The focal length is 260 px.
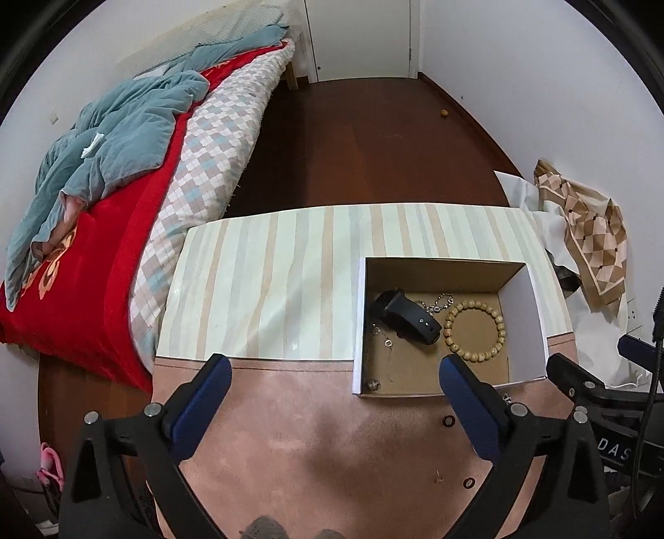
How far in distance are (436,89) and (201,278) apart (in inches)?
81.31

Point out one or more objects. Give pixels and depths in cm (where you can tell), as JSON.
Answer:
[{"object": "striped cover", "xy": [269, 282], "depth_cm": 30.8}, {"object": "open cardboard box", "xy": [522, 321], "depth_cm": 21.3}, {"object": "bed", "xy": [125, 166]}, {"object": "black watch", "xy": [405, 318], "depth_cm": 21.7}, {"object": "wooden bead bracelet", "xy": [475, 330]}]

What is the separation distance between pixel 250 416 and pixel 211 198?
1.210 feet

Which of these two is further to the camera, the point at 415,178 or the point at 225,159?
the point at 415,178

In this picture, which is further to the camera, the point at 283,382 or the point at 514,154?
the point at 514,154

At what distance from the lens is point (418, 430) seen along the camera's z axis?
0.215 metres

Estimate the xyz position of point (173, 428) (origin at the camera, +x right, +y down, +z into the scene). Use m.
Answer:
(-0.050, 0.046, 0.058)

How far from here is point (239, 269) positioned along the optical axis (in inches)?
12.67

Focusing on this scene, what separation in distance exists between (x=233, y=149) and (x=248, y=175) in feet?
2.247

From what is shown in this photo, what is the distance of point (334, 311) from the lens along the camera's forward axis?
0.282 m

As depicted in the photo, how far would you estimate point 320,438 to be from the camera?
222 millimetres

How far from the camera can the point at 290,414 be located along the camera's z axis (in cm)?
23.5

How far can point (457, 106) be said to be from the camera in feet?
4.017

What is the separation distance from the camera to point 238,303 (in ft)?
0.982

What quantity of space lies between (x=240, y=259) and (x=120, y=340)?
0.218 m

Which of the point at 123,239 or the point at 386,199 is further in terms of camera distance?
the point at 386,199

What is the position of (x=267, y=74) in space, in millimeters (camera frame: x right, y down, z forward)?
(-272, -848, 761)

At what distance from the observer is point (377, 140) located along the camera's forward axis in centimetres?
114.1
